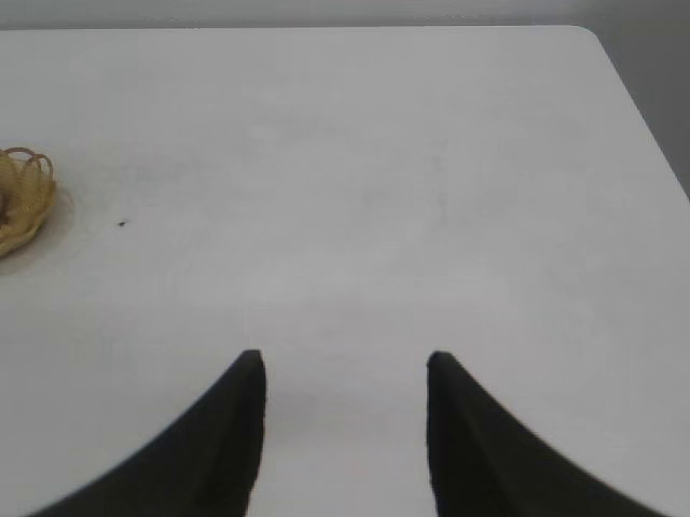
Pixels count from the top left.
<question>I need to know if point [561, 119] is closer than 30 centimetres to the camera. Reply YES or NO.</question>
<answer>NO</answer>
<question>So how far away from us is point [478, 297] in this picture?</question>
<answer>around 39.9 centimetres</answer>
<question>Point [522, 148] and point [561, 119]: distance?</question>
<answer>around 6.1 centimetres</answer>
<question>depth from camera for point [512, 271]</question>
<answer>around 41.4 centimetres</answer>
